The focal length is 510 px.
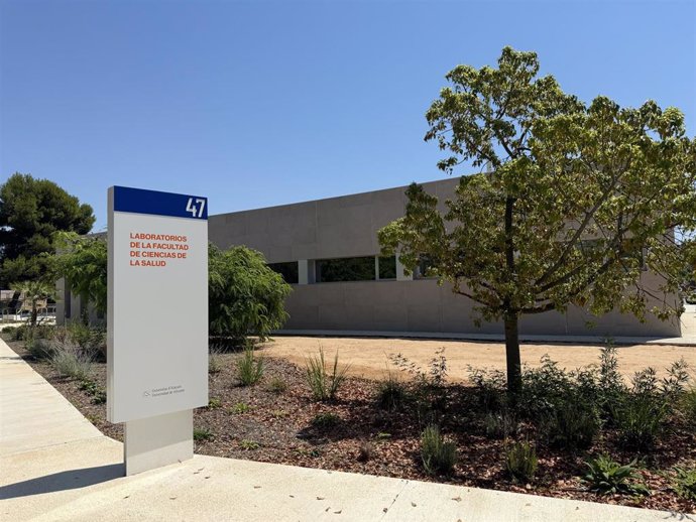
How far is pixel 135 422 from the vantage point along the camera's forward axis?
5.11 meters

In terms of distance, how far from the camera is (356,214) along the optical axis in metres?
23.1

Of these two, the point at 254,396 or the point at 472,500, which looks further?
the point at 254,396

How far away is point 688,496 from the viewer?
13.4ft

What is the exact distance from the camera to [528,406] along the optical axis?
656 centimetres

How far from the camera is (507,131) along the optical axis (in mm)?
7520

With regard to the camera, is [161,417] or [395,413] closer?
[161,417]

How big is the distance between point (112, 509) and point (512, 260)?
5.71 metres

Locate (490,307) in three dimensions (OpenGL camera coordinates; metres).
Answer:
(2.07, -0.68, -7.38)

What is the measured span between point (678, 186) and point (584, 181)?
42.7 inches

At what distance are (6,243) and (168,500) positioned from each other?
5475cm

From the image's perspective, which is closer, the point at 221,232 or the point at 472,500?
the point at 472,500

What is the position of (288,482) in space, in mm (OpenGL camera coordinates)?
(-544, -2040, -4691)

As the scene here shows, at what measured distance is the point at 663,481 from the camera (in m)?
4.46

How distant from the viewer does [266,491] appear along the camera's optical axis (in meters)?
4.48

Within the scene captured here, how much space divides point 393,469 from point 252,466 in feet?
4.70

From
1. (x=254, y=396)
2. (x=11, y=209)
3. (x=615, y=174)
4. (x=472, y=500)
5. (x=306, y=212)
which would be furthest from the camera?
(x=11, y=209)

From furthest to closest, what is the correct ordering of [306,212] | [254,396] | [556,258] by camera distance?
[306,212]
[254,396]
[556,258]

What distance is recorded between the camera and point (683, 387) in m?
7.39

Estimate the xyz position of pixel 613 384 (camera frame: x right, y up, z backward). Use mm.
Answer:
(3524, -1638, -6750)

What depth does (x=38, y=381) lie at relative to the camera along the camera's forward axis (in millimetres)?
11328

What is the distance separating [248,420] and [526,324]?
47.9 feet

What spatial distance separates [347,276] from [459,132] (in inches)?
648
